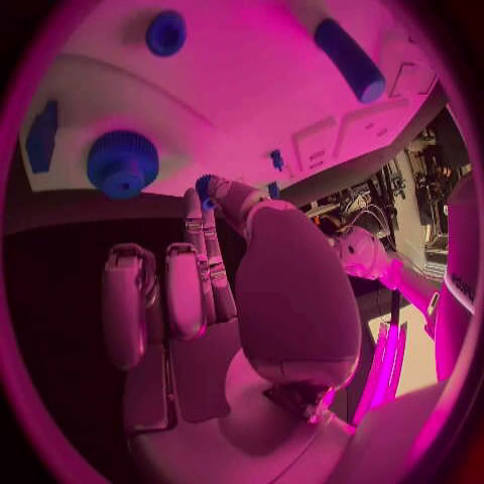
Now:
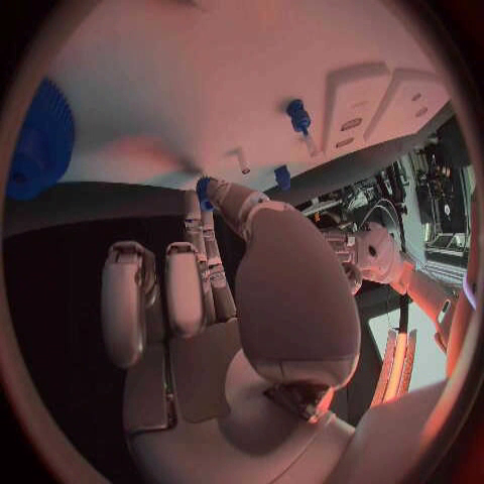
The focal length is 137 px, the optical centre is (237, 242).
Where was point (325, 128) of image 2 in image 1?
[298, 159]
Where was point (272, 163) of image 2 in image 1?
[263, 181]
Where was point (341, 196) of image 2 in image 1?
[339, 200]
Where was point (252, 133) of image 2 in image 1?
[248, 169]
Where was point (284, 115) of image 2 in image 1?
[268, 158]
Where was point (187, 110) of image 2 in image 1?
[213, 162]
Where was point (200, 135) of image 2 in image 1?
[218, 172]
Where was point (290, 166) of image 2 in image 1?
[279, 182]
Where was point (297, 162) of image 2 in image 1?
[282, 181]
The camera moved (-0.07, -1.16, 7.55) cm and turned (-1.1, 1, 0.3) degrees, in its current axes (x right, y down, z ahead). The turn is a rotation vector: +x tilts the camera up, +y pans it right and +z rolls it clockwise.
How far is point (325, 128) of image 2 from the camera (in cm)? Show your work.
Same point in image 1: (298, 159)
Lens distortion: too large to triangulate
Depth by eye ~ 10.1 cm
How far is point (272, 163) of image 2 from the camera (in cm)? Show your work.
Same point in image 1: (263, 181)
Lens distortion: too large to triangulate
Depth by eye ~ 15.8 cm
